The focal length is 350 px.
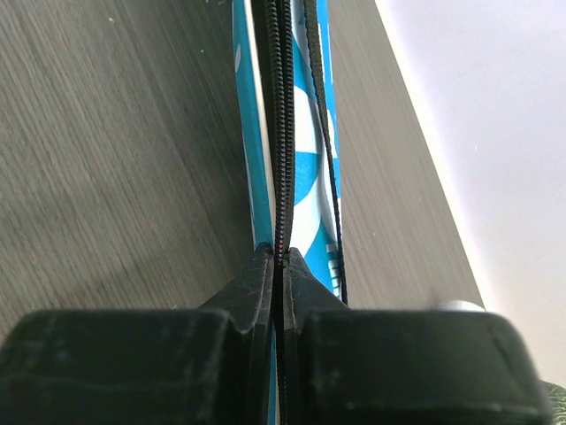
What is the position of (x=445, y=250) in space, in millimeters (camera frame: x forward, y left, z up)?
(549, -256, -60)

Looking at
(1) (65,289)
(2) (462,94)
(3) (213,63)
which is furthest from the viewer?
(2) (462,94)

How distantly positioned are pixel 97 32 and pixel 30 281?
166 millimetres

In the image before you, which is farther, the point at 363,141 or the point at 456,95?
the point at 456,95

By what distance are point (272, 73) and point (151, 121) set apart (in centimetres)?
13.5

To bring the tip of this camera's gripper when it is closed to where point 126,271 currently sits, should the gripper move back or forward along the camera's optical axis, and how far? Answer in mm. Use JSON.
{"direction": "forward", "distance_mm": 63}

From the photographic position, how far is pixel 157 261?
8.95 inches

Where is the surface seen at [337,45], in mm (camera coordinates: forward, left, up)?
(451, -69, 218)

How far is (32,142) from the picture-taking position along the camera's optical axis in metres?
0.192

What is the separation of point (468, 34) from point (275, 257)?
581 millimetres

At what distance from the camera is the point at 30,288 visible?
178mm

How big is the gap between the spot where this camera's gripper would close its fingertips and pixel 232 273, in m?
0.125

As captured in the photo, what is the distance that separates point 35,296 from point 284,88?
0.165 meters

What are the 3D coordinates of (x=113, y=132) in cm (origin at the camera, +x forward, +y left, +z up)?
(22.5, 11.2, 5.2)

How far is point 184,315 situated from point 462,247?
2.157 ft

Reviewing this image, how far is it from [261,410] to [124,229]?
0.566ft

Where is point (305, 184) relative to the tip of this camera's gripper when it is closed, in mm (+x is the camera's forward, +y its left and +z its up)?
(13, -13, 31)

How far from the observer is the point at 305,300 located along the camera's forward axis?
0.086 metres

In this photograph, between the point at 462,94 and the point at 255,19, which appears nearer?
the point at 255,19

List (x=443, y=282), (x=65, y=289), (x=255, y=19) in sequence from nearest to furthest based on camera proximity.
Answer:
1. (x=255, y=19)
2. (x=65, y=289)
3. (x=443, y=282)

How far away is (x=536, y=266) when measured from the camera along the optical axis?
0.581 m

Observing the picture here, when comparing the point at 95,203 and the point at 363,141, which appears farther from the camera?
the point at 363,141

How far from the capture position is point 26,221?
183 millimetres

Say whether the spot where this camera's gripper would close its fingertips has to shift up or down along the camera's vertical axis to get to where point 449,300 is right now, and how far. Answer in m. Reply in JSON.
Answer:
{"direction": "down", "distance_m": 0.116}

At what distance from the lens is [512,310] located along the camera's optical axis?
2.055 feet

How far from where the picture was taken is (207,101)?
0.929 ft

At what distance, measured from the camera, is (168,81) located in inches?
10.30
